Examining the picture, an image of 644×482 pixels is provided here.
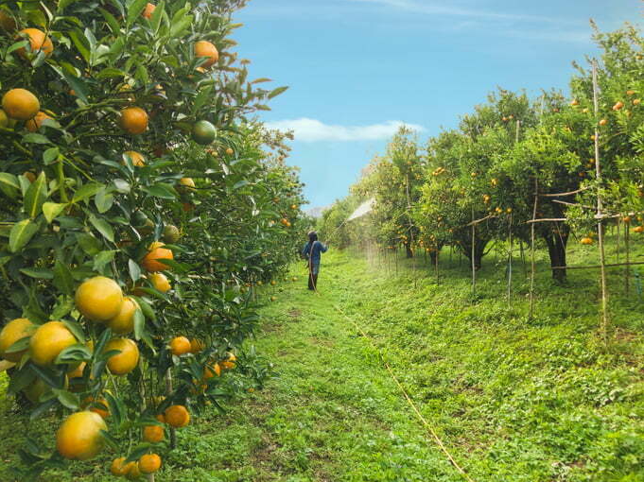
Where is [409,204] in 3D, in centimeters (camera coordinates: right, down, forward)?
(211, -88, 1013)

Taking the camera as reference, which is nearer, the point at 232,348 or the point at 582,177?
the point at 232,348

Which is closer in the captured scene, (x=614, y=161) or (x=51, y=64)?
(x=51, y=64)

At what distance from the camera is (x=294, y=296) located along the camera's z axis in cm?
1002

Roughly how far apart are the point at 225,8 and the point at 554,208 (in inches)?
226

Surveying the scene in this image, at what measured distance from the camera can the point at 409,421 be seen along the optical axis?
3.95 metres

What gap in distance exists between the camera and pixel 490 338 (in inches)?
222

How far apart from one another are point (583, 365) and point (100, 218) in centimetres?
487

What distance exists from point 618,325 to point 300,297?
6408mm

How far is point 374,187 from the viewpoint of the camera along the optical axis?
1423 cm

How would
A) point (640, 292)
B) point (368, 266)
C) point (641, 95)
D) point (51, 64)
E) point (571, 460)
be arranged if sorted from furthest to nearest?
point (368, 266)
point (640, 292)
point (641, 95)
point (571, 460)
point (51, 64)

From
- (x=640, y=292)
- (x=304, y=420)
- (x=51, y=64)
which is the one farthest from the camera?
(x=640, y=292)

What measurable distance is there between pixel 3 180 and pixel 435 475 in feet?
10.6

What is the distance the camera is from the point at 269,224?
313 centimetres

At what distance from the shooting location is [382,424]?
3845 mm

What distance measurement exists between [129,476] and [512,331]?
17.3 feet

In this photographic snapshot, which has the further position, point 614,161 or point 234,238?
point 614,161

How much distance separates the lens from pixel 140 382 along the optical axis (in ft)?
4.88

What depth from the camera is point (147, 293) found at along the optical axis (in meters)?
1.23

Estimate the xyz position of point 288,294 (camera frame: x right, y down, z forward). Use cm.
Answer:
(-82, 132, 1032)

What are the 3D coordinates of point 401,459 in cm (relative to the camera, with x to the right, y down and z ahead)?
(61, 169, 322)

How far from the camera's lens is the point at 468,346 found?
18.5ft

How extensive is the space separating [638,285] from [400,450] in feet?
14.2
